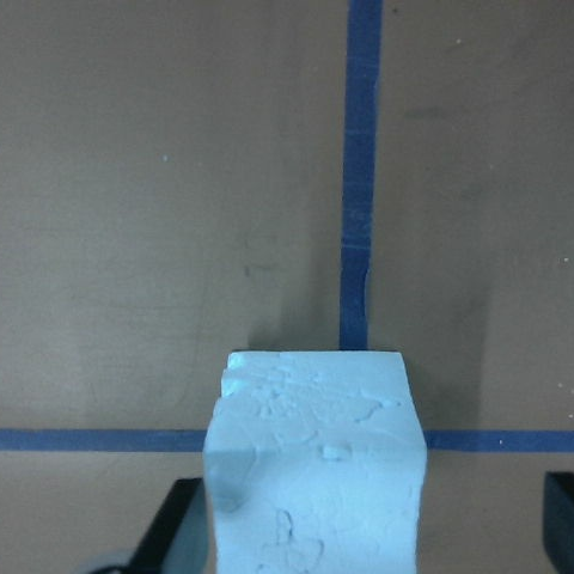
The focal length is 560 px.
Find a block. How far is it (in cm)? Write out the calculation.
Position in the image: (316, 447)
Edge pixels: (203, 462), (425, 462)
Span in pixels = 425 - 203 = 222 px
True span ≈ 5.7 cm
Depth = focal length × true span / span in pixels = 560 × 5.7 / 222 = 14.4 cm
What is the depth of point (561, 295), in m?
0.192
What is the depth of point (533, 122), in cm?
17.3
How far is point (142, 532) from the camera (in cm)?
22.5
